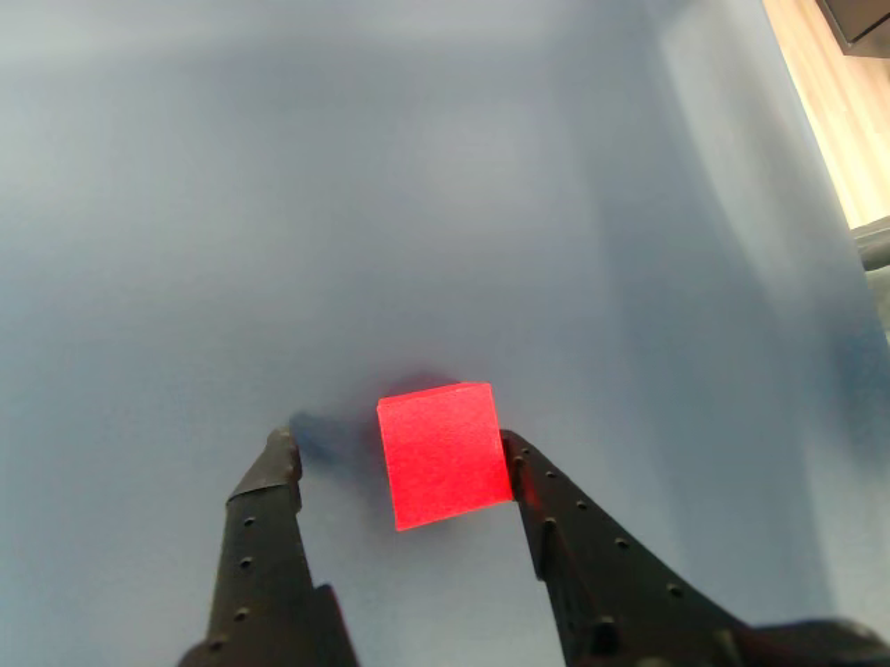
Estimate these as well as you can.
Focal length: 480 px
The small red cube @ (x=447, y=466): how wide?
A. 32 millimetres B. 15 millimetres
A.
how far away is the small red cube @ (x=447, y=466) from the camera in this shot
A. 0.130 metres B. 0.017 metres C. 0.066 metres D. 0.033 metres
A.
